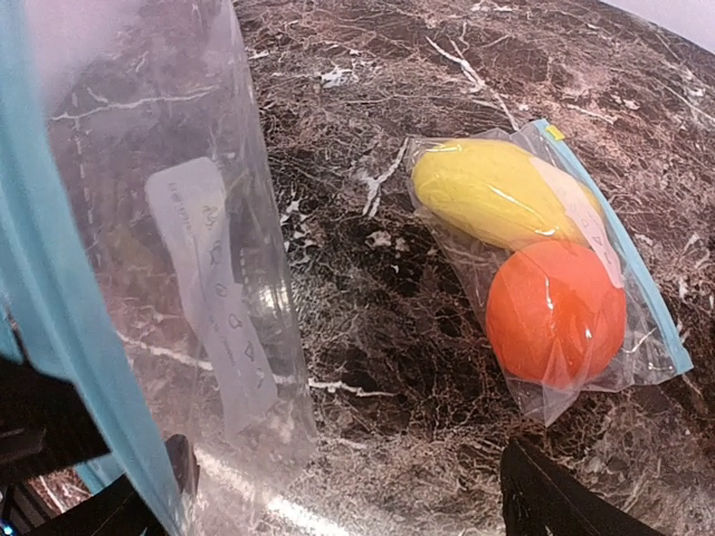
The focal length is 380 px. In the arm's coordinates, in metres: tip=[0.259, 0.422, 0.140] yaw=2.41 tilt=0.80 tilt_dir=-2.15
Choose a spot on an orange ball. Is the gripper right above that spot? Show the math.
Orange ball: at (554, 304)
Going straight down, the gripper lands at: (383, 428)
Offset right in the image ≈ 0.081 m
Offset up in the image ≈ 0.052 m
Image right, in the arm's axes = (cos(yaw), sin(yaw)) = (cos(2.41), sin(2.41)) = (-0.744, 0.668)
Image up, in the arm's axes = (-sin(yaw), cos(yaw)) = (-0.668, -0.744)
Move = offset right × image right + offset up × image up = 0.081 × (-0.744, 0.668) + 0.052 × (-0.668, -0.744) = (-0.095, 0.015) m
New position = tip + move = (0.259, 0.422) + (-0.095, 0.015) = (0.164, 0.437) m
Length of the move = √((-0.095)² + 0.015²) = 0.096 m
Lined up (within 0.02 m)? 0.096 ≥ 0.02, so no
